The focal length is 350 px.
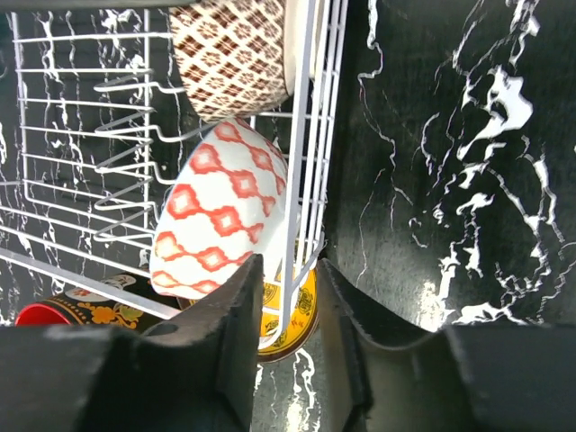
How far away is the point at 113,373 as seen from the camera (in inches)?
1.34

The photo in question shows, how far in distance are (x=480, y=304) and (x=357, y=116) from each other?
159 mm

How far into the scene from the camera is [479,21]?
0.22 metres

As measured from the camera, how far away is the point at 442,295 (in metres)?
0.25

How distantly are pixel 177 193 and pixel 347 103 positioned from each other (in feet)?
0.50

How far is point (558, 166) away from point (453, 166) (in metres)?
0.06

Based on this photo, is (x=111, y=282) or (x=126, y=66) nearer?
(x=111, y=282)

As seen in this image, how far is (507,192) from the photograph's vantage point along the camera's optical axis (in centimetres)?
22.6

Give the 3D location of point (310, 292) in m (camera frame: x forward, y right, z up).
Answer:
(0.287, 0.016, -0.059)

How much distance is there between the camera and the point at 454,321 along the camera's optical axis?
0.25m

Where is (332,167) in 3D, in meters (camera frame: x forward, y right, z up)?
(0.272, 0.032, 0.040)

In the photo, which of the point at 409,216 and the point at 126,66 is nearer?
the point at 409,216

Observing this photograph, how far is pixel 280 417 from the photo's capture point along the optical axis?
0.33m

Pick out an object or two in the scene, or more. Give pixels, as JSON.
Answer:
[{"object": "racked brown-mesh bowl", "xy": [234, 54]}]

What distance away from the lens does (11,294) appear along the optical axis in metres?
0.49

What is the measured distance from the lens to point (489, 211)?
0.23 m

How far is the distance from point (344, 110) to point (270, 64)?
0.348 ft

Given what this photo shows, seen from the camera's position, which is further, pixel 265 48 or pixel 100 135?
pixel 100 135
